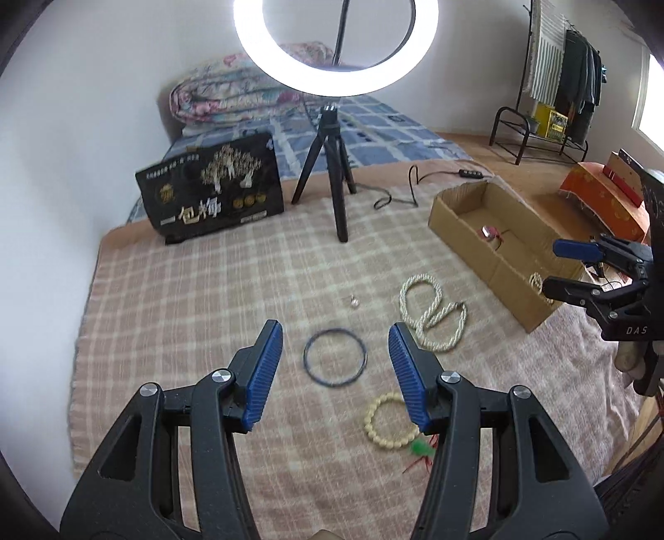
**Question:** I need the actual distance from the point at (452, 356) to the point at (158, 146), not the on-screen one. Round it. Use a full sentence.
**Answer:** The point at (452, 356) and the point at (158, 146) are 104 cm apart.

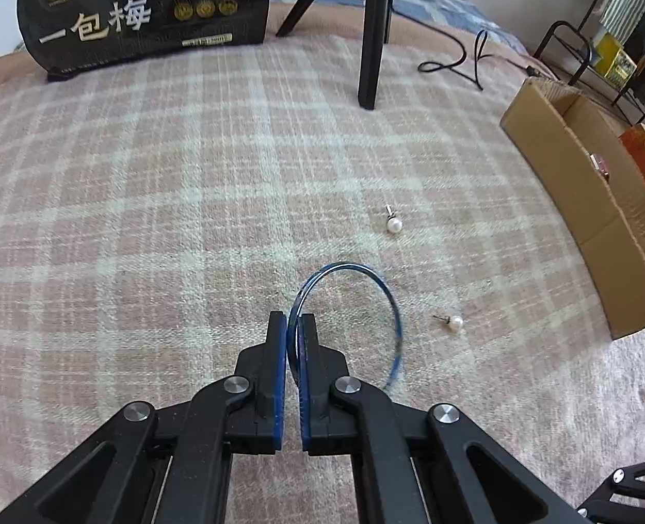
**Question:** I need the actual distance from the point at (418, 136) to the point at (440, 330), not the on-screen one. Round it. Use a full sentence.
**Answer:** The point at (418, 136) and the point at (440, 330) are 15 cm apart.

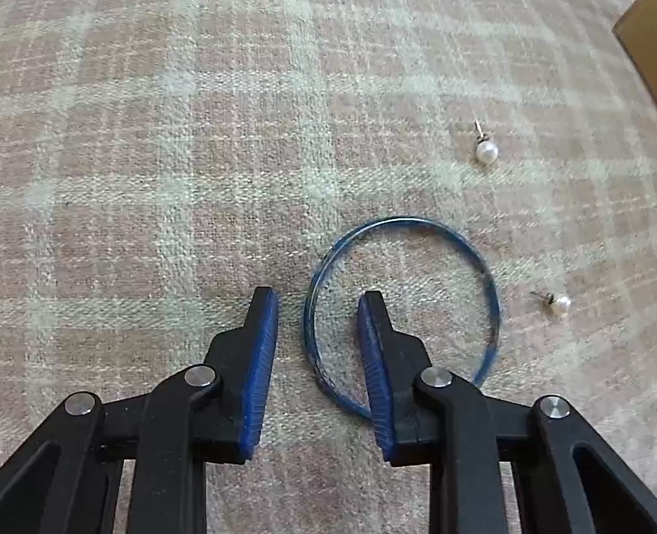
**Question:** I need the actual distance from the point at (571, 161) to the point at (302, 520), not the on-screen one. Round it. Use a full sentence.
**Answer:** The point at (571, 161) and the point at (302, 520) are 18 cm apart.

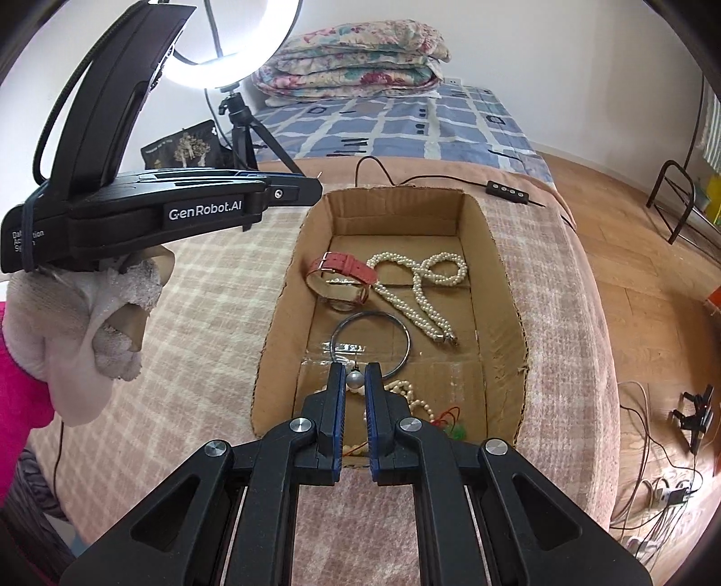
**Question:** I need the actual distance from the point at (282, 182) to the point at (476, 308), not the on-screen one. Round it. Use a full sentence.
**Answer:** The point at (282, 182) and the point at (476, 308) are 19 cm apart.

